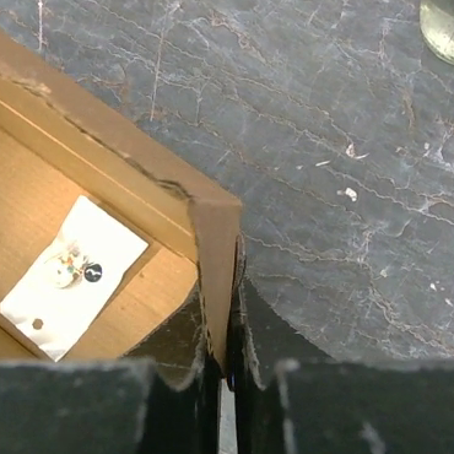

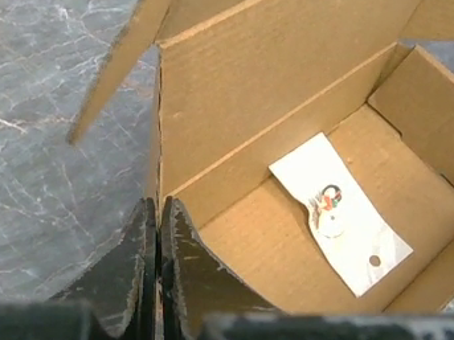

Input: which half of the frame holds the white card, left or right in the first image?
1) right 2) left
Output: 2)
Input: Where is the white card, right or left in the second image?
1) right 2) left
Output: 1)
